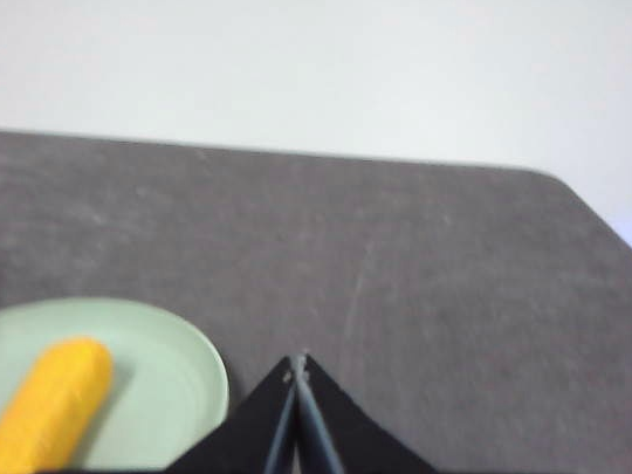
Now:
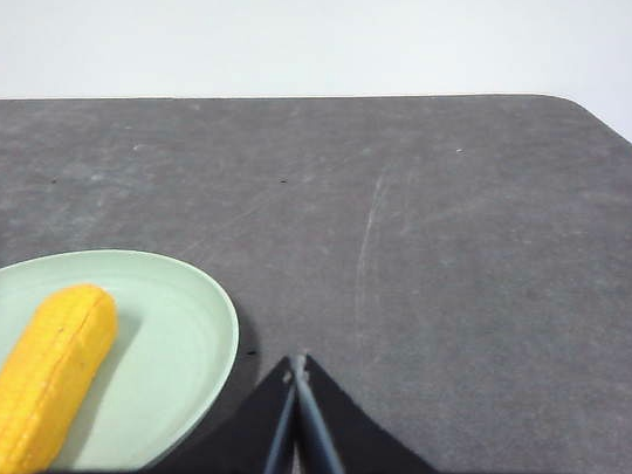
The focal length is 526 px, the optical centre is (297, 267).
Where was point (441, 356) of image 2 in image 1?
[417, 429]
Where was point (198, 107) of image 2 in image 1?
[202, 155]
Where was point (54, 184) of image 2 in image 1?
[58, 224]
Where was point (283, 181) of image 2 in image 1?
[280, 238]
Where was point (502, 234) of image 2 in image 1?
[482, 309]
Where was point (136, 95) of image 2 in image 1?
[143, 138]
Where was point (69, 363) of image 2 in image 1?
[64, 415]
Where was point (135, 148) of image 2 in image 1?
[139, 192]
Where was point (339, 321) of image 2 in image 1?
hidden
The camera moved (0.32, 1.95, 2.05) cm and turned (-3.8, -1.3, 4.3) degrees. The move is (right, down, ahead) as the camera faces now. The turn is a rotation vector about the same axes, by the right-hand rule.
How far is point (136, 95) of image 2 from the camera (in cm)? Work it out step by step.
In image 1: (143, 138)
Lens distortion: small
Corrected for the turn = (143, 138) rotated by (3.8, 1.3, -4.3) degrees = (143, 113)
Parallax in y = 113 - 95 = 18 px
Pixels from centre = 113 - 267 = -154 px
Depth = (focal length · move down - pixels from centre · move ahead) / parallax = (526 · 1.95 - (-154) · 2.05) / 18 = (1025.7 - (-315.7)) / 18 = 1341.4 / 18 = 74.5 cm
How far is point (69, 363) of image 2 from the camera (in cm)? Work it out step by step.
In image 1: (64, 415)
Lens distortion: small
Corrected for the turn = (64, 415) rotated by (3.8, 1.3, -4.3) degrees = (92, 393)
Parallax in y = 393 - 363 = 30 px
Pixels from centre = 393 - 267 = 126 px
Depth = (focal length · move down - pixels from centre · move ahead) / parallax = (526 · 1.95 - 126 · 2.05) / 30 = (1025.7 - 258.3) / 30 = 767.4 / 30 = 25.6 cm
